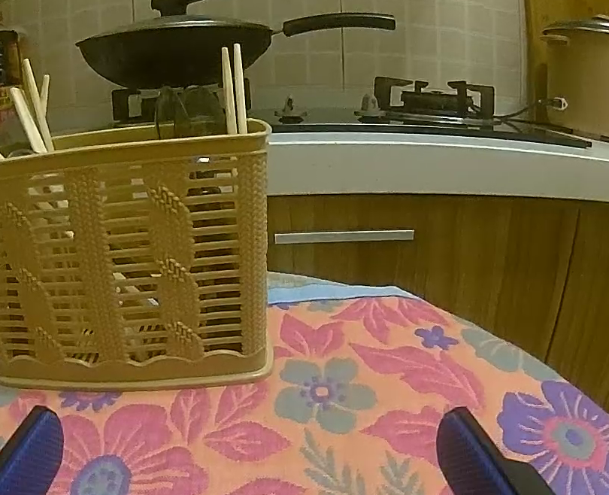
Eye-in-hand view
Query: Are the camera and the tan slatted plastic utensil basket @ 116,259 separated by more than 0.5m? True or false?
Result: false
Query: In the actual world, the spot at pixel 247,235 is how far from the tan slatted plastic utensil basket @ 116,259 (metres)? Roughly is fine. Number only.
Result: 0.07
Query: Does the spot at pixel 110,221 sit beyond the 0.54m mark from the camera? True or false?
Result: false
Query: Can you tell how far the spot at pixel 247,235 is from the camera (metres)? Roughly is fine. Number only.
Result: 0.24
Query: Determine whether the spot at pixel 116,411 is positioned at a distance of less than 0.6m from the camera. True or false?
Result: true
